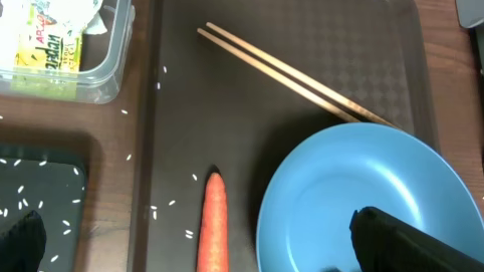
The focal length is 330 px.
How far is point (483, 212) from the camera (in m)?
0.331
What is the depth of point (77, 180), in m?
0.291
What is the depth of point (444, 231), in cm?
29.4
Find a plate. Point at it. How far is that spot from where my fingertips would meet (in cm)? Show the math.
Where the fingertips would meet: pixel (195, 226), depth ≈ 9.5 cm
Plate: pixel (360, 166), depth ≈ 31.3 cm
Forward = object depth - fingertip depth = 31.3 - 9.5 = 21.8 cm
Right of the fingertips ≈ 15.7 cm
Down from the fingertips ≈ 1.9 cm
Distance = √(forward² + right² + down²) = √(21.8² + 15.7² + 1.9²) = 26.9 cm
